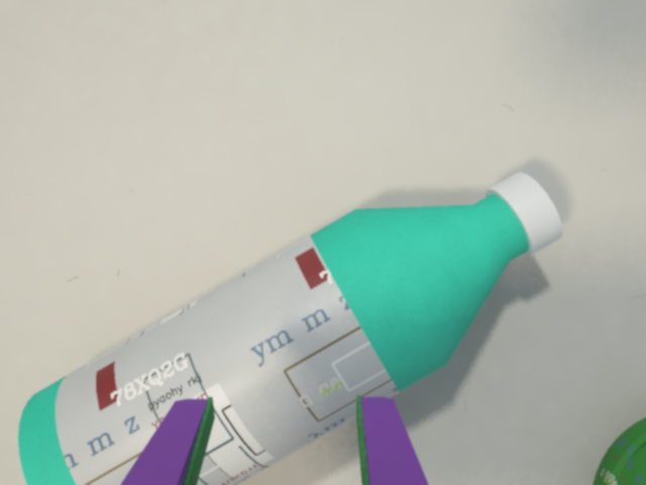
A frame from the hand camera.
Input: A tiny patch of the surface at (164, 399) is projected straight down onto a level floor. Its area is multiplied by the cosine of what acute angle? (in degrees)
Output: 14 deg
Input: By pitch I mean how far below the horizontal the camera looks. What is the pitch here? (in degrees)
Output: 86 deg
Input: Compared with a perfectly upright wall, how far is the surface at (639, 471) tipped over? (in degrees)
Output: 90 deg
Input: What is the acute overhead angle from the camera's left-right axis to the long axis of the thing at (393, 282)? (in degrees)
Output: 30 deg
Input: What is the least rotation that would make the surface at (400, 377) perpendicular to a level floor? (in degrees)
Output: 39 deg
